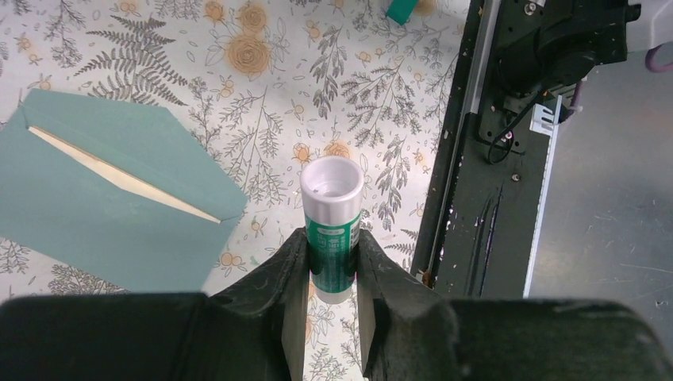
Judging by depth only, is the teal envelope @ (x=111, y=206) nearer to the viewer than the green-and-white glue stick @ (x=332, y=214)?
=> No.
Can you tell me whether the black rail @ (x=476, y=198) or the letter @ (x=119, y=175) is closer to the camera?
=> The letter, by the look of it.
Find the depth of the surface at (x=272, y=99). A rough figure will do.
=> The camera is 14 inches from the surface at (x=272, y=99).
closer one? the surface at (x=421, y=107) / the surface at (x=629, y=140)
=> That's the surface at (x=421, y=107).
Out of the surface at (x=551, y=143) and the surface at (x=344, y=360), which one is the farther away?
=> the surface at (x=551, y=143)
